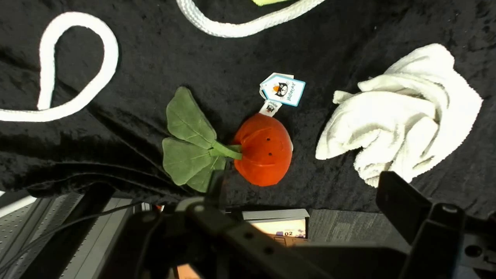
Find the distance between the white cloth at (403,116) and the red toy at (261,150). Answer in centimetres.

16.3 cm.

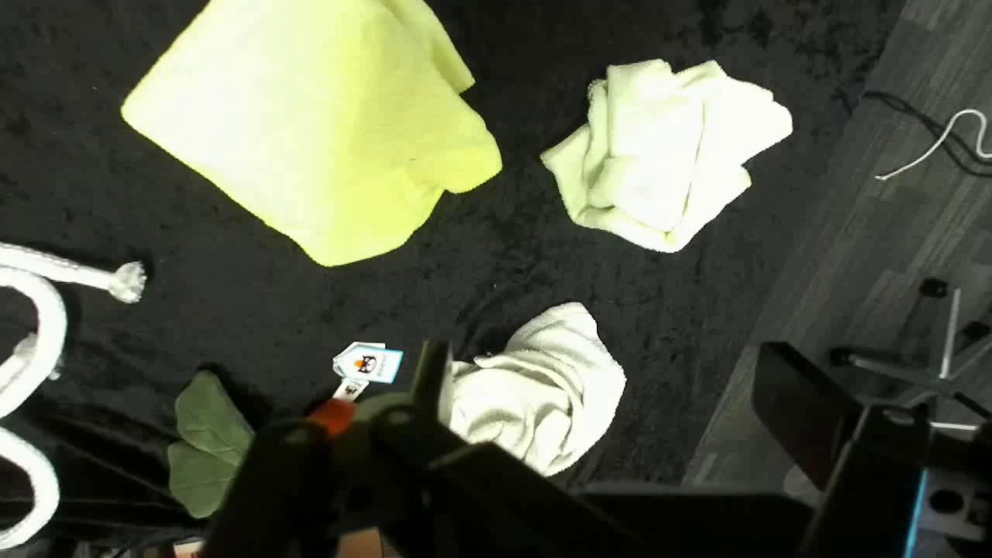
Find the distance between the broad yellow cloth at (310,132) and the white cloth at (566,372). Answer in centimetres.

26.4 cm.

